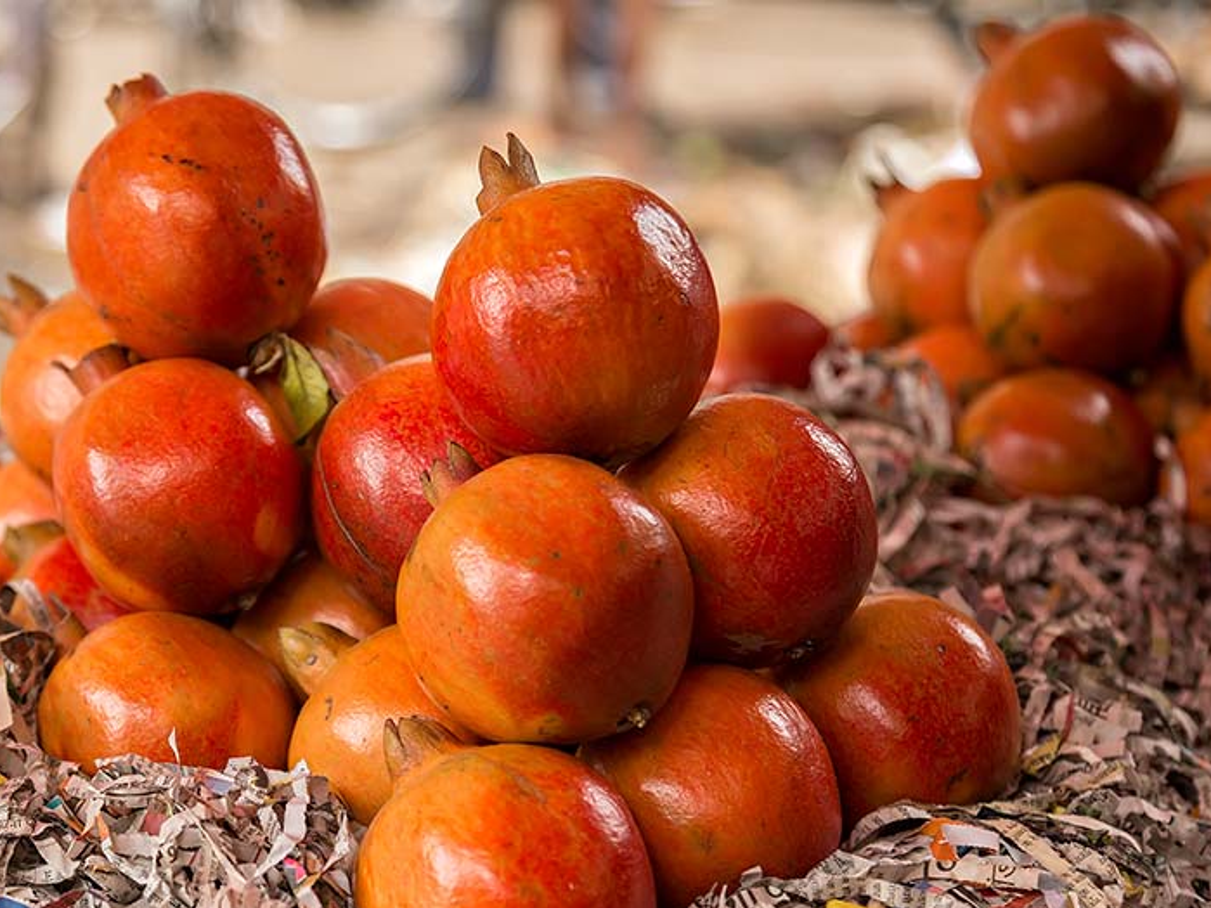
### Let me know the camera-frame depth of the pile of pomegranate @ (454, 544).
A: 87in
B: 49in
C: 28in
C

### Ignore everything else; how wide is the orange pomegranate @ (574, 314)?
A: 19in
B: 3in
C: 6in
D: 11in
B

